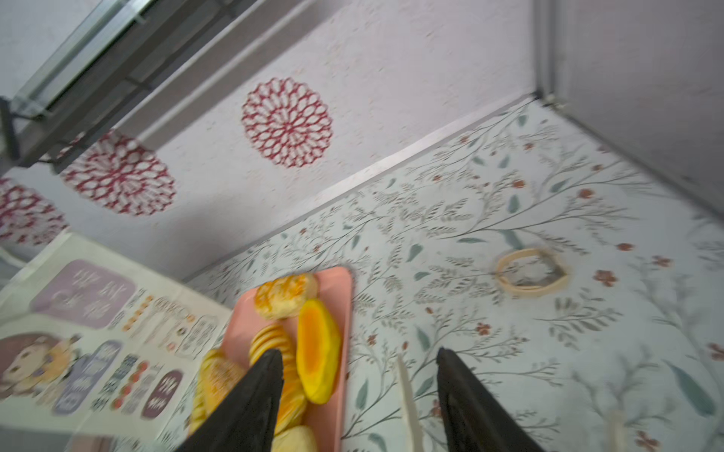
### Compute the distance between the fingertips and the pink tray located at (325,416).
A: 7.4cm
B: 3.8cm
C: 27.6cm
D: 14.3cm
C

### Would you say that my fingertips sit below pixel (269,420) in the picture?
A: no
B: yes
A

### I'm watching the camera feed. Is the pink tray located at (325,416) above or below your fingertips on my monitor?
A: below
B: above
A

